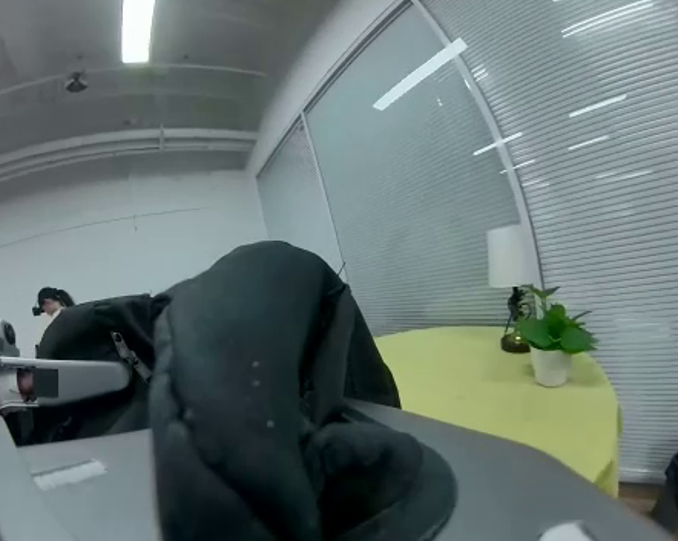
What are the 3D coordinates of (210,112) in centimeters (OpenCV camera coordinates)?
(-150.1, -192.7, 223.2)

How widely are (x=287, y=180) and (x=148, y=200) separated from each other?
1.600m

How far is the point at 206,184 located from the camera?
2.373 metres

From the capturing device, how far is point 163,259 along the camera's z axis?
2.014 metres

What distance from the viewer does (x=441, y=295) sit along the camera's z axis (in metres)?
1.105

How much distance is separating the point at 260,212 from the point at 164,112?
1.654m

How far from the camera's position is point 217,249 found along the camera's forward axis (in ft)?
7.658

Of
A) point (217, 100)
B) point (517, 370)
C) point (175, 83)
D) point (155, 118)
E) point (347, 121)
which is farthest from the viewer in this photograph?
point (217, 100)

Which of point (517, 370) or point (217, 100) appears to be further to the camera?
point (217, 100)

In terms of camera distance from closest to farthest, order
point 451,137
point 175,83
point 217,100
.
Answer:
point 451,137 → point 175,83 → point 217,100

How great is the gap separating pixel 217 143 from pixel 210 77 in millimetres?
762

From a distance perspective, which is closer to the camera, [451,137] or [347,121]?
[451,137]

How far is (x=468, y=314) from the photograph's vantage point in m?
1.008

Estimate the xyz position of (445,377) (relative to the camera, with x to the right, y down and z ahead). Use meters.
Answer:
(0.325, 0.320, 0.635)

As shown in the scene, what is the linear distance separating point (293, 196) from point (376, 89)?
110.8 centimetres

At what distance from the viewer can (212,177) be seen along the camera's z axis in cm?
242.6

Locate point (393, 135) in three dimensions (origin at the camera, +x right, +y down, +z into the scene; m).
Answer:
(0.300, -0.721, 1.138)

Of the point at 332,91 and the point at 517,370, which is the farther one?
the point at 332,91

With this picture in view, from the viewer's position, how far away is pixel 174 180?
2172mm

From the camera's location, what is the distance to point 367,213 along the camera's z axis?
4.535 feet

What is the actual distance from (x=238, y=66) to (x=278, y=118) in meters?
1.016

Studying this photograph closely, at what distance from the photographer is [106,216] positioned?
1719 mm

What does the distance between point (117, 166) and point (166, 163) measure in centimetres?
58.3
